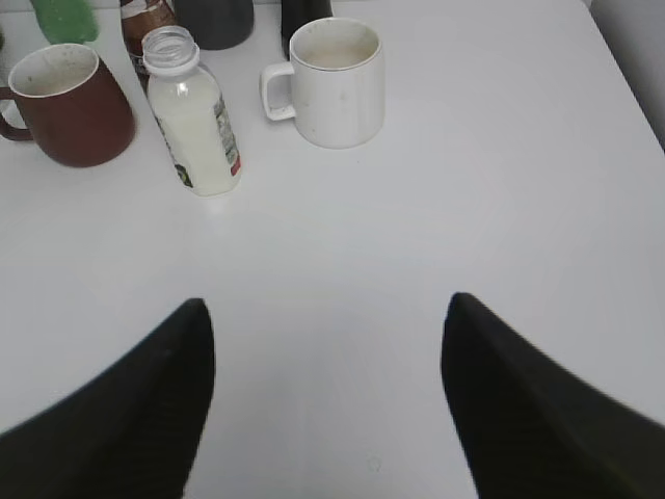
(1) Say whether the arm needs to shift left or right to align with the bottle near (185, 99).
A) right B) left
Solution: B
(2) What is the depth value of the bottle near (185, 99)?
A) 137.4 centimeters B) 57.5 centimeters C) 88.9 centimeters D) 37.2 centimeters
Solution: D
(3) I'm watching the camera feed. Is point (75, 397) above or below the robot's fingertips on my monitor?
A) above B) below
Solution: B
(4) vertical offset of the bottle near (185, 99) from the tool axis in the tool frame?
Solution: Up: 0.6 centimeters.
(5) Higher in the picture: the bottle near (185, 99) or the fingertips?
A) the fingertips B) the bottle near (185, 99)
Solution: B
